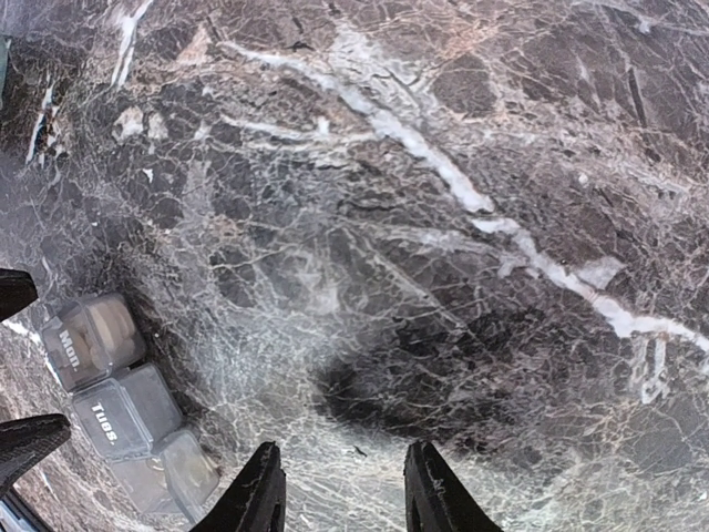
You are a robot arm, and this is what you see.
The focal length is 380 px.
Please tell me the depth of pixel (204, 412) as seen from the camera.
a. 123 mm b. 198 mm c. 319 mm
a.
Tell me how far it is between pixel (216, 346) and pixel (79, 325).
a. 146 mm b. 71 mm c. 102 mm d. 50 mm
d.
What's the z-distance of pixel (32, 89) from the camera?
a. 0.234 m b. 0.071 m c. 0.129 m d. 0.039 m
c.
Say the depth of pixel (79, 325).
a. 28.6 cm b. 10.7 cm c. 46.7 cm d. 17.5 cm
b.
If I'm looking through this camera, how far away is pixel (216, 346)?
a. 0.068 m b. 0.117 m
b.
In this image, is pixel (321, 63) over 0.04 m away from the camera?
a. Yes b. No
a.
